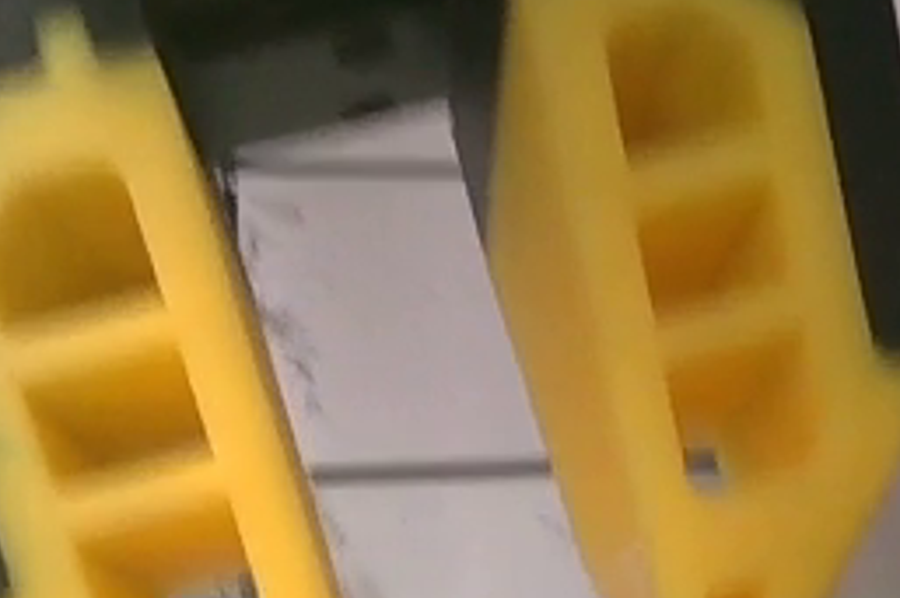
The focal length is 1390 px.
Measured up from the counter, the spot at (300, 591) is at 8in.
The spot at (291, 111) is 8in above the counter.
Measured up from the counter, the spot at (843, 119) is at 9in.
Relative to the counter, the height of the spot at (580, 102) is 9in.
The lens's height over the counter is 12in.
